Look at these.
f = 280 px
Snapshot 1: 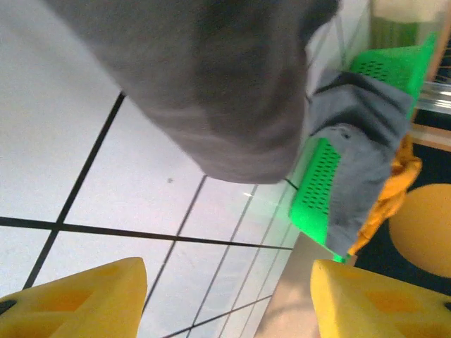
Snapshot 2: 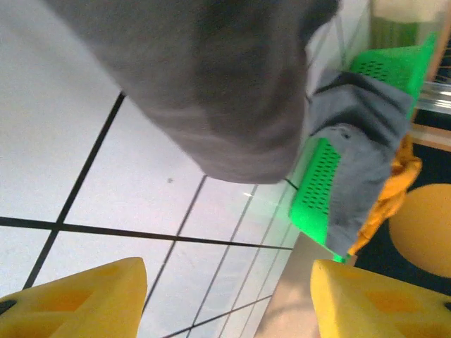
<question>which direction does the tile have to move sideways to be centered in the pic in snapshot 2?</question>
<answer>right</answer>
